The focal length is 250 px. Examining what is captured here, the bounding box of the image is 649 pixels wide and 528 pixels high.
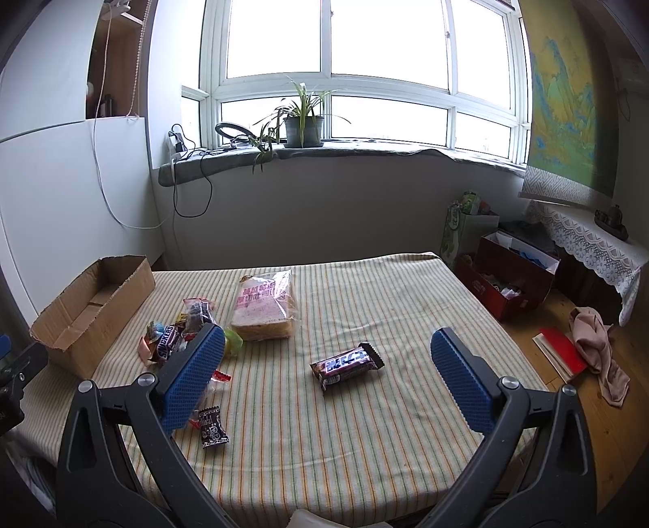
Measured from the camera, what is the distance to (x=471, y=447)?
6.29 inches

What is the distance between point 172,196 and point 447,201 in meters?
1.018

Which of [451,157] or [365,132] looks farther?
[365,132]

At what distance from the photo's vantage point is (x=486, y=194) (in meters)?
0.867

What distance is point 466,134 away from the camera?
1.460 metres

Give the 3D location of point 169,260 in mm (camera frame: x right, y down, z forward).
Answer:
(-612, 15, 845)

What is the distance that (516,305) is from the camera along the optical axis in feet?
2.056

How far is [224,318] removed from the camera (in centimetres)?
34.7

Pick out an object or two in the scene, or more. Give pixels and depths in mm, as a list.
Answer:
- dark chocolate bar (347, 366): 250 mm

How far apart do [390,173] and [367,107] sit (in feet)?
2.829

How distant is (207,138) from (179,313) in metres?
1.341

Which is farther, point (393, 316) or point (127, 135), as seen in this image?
point (127, 135)

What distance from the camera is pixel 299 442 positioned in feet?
0.611

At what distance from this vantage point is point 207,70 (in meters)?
1.078

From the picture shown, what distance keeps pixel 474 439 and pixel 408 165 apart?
81.3cm

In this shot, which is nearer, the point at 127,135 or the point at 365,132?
the point at 127,135

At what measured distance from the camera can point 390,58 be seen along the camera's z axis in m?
1.217

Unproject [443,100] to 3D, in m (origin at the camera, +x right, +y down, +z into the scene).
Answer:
(0.805, -1.060, 1.322)
